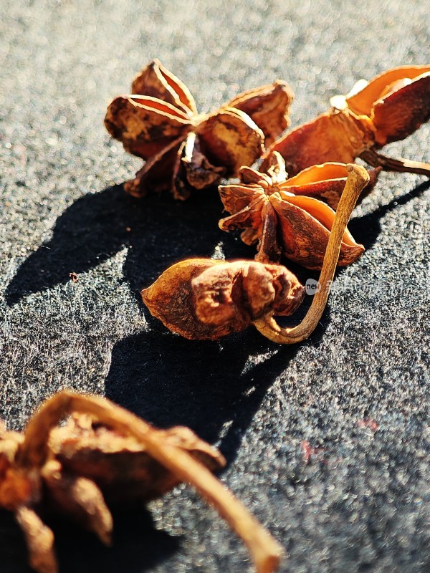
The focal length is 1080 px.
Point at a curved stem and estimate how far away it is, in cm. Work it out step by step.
Pixel: (327, 268)
Edges: (285, 344), (365, 170)
Size in pixels = √((365 - 285)² + (344 - 170)²) = 192 px
Real size ≈ 2.3 cm
Depth = focal length × real size / size in pixels = 1080 × 2.3 / 192 = 12.9 cm
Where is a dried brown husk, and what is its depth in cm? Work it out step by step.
Pixel: (180, 120)
Edges: (113, 136), (287, 123)
Size in pixels = √((287 - 113)² + (136 - 123)²) = 174 px
Real size ≈ 2.5 cm
Depth = focal length × real size / size in pixels = 1080 × 2.5 / 174 = 15.5 cm
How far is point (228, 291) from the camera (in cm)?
12.1
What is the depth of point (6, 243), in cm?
15.1
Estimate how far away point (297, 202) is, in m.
0.140
